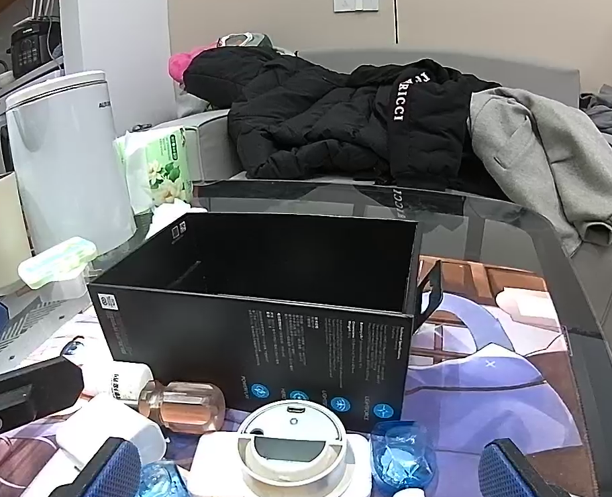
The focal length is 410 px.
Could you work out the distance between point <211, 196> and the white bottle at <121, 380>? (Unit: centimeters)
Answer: It's about 46.0cm.
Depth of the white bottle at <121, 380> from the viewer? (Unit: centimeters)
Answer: The depth is 21.1cm.
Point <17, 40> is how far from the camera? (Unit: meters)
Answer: The camera is 1.405m from point <17, 40>.
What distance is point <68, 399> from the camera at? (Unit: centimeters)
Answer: The depth is 12.2cm.
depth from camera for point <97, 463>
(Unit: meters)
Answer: Estimated at 0.082m.
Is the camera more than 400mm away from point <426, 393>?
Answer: No.
